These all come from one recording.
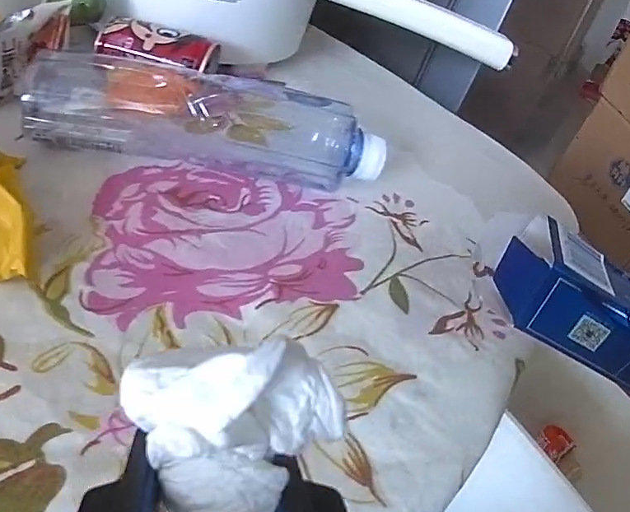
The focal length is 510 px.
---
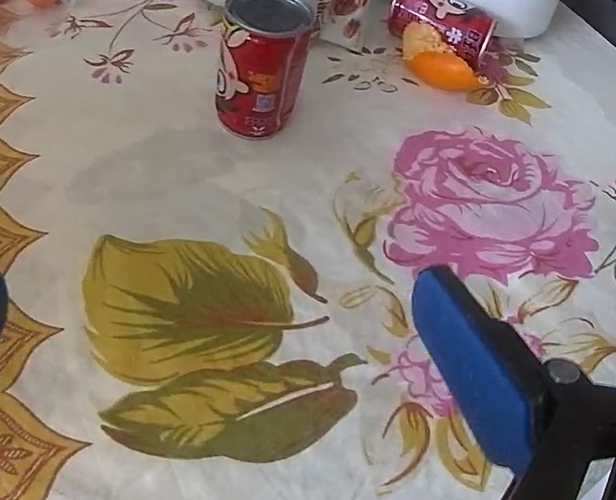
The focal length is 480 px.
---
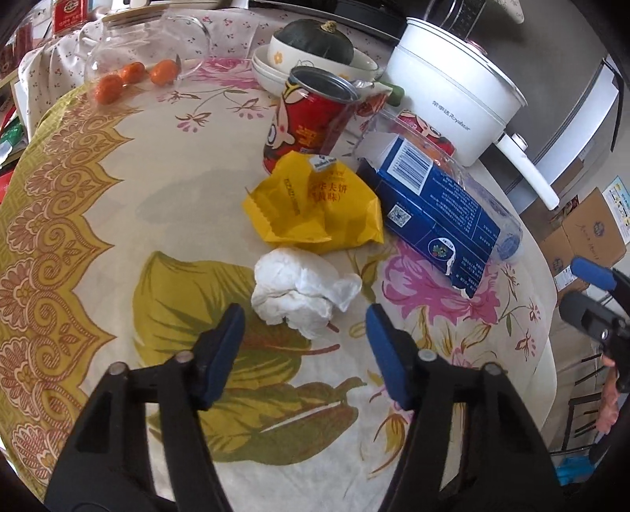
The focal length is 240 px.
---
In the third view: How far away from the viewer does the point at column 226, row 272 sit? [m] Depth: 0.140 m.
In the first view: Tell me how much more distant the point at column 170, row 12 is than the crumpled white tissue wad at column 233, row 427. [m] Looks like 0.261 m.
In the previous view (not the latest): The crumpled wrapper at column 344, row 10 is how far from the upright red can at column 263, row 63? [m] roughly 0.145 m
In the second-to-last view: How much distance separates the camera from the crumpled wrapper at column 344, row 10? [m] I'd estimate 0.348 m.
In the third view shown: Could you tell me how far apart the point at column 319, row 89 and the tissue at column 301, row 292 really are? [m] It's about 0.123 m.
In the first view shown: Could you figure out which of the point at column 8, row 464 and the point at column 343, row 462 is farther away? The point at column 343, row 462 is further.
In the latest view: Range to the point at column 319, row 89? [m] 0.130 m, roughly.
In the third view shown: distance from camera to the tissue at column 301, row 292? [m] Maybe 0.116 m.
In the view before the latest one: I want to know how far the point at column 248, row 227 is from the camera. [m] Approximately 0.267 m.
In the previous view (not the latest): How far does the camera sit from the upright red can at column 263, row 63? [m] It's about 0.246 m away.
